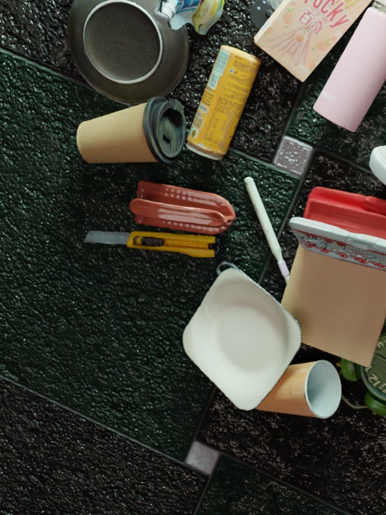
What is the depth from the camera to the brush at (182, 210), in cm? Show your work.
Opposite edges: (131, 200), (235, 218)
Physical span parallel to the image plane ~ 14.8 cm
Span in the image = sqrt((235 - 131)**2 + (218 - 200)**2) = 106 px
Focal length ~ 710 px
Depth = focal length * physical span / span in the image = 710 * 14.8 / 106 = 99.1 cm
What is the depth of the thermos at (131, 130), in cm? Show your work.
Opposite edges: (76, 131), (186, 131)
Physical span parallel to the image plane ~ 15.3 cm
Span in the image = 186 - 76 = 110 px
Depth = focal length * physical span / span in the image = 710 * 15.3 / 110 = 98.8 cm
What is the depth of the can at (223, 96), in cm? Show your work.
Opposite edges: (242, 50), (201, 156)
Physical span parallel to the image plane ~ 15.3 cm
Span in the image = sqrt((242 - 201)**2 + (156 - 50)**2) = 114 px
Depth = focal length * physical span / span in the image = 710 * 15.3 / 114 = 95.3 cm
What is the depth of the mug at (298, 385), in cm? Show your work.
Opposite edges: (256, 407), (338, 407)
Physical span parallel to the image plane ~ 11.7 cm
Span in the image = 338 - 256 = 82 px
Depth = focal length * physical span / span in the image = 710 * 11.7 / 82 = 101.3 cm
